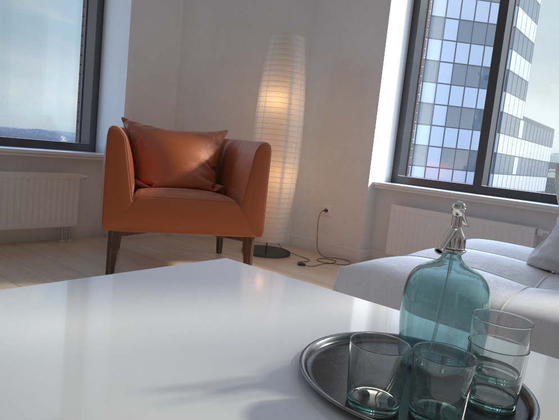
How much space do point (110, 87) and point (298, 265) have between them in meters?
1.86

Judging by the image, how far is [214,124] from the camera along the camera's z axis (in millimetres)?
3895

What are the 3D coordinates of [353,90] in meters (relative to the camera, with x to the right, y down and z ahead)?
(0.54, -0.87, 3.66)

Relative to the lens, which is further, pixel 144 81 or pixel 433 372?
pixel 144 81

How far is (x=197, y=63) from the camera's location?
3.82 m

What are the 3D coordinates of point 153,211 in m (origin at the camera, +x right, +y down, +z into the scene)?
(-0.66, 0.01, 2.62)

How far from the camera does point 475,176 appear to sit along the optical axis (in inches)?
136

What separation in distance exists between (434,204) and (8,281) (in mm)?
2619

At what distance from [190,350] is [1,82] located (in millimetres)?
3240

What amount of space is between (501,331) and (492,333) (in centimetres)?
1

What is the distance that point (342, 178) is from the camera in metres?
3.74

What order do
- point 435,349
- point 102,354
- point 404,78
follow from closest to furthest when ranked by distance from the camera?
point 435,349, point 102,354, point 404,78

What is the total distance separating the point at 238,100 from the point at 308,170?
77cm

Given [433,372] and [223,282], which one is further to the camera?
[223,282]

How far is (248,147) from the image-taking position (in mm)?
2908

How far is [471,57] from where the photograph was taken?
3.58 m

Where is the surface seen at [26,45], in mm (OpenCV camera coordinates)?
(-1712, -1113, 3389)

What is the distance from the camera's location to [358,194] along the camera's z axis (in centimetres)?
366

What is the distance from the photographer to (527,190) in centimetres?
336

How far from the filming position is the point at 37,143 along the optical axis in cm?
342

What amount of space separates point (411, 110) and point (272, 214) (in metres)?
1.36

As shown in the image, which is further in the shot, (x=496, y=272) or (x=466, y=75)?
(x=466, y=75)

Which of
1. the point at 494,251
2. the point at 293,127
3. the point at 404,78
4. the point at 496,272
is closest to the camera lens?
the point at 496,272
